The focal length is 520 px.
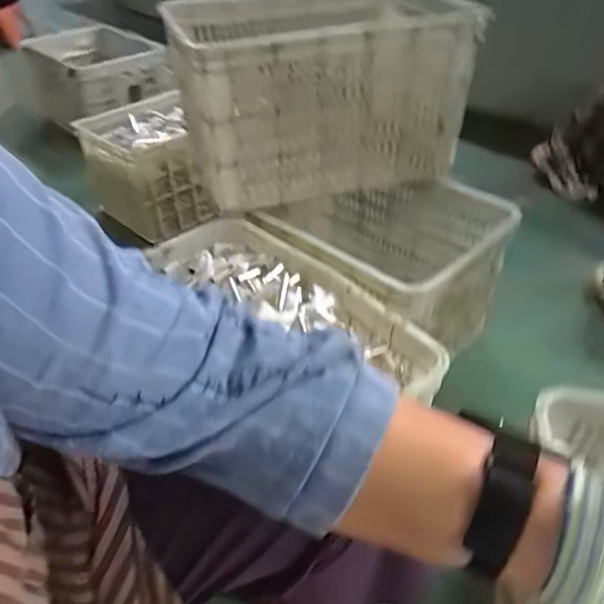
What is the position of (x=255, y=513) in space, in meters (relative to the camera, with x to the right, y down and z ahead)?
(-0.034, 0.158, 0.372)

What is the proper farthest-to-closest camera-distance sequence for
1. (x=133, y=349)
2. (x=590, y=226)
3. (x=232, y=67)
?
(x=590, y=226) → (x=232, y=67) → (x=133, y=349)

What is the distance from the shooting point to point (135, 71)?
1.816 m

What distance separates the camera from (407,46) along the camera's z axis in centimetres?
91.9

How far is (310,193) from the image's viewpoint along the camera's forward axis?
1.036 metres

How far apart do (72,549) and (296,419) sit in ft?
0.710

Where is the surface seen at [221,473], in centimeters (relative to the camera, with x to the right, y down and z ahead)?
(-4.9, 10.4, 30.3)

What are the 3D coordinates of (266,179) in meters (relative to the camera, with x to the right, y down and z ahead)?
(-0.067, -0.224, 0.975)

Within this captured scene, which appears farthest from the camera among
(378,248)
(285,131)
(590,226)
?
(590,226)

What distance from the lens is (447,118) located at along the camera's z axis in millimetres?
1007

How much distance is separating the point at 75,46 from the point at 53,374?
7.320 feet

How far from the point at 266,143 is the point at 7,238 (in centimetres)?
81.6

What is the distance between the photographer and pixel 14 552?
268mm

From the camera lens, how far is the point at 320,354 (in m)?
0.297

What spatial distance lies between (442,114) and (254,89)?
35.9 centimetres

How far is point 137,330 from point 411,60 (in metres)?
0.849

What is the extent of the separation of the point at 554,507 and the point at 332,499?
11.3 centimetres

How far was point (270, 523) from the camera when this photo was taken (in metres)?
0.368

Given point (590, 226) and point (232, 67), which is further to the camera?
point (590, 226)

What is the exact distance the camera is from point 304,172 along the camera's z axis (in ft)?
3.316

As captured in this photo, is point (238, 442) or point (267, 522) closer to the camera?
point (238, 442)

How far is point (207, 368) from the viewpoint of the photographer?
0.284 meters

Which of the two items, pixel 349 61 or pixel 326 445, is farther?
pixel 349 61
